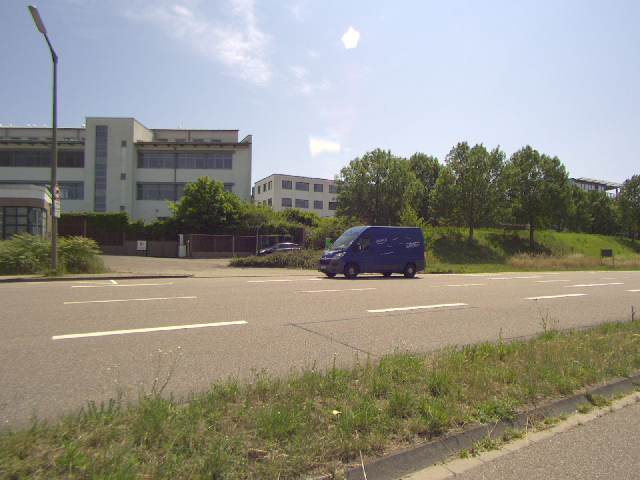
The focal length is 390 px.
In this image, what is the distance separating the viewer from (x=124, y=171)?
161 feet

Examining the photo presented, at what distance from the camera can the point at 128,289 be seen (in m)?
11.2

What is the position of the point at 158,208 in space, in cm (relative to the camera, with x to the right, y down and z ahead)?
(-2089, -394, 5046)

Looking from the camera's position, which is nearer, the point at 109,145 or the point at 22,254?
the point at 22,254

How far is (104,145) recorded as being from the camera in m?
53.7

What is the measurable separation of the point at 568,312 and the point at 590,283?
898 centimetres

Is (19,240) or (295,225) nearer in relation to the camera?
(19,240)

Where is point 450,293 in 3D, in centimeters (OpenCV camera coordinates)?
(384, 153, 1168)

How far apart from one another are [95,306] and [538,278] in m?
17.3

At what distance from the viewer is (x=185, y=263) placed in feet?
77.1

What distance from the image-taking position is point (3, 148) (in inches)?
1983

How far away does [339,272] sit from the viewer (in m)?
19.4

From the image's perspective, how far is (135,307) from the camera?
8.27m

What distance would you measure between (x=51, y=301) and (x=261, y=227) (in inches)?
1211

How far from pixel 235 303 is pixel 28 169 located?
5547cm

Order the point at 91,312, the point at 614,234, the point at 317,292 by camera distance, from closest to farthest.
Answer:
the point at 91,312 < the point at 317,292 < the point at 614,234

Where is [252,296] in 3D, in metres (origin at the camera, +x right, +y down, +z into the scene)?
(-1.74, 1.40, 10.14)

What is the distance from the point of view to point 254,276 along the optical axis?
15.8 meters

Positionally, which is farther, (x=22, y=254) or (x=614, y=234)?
(x=614, y=234)

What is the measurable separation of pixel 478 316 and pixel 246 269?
14.7 metres

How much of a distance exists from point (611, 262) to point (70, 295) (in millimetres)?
39062

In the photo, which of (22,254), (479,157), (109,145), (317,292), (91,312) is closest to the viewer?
(91,312)

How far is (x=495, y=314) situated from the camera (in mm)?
8314
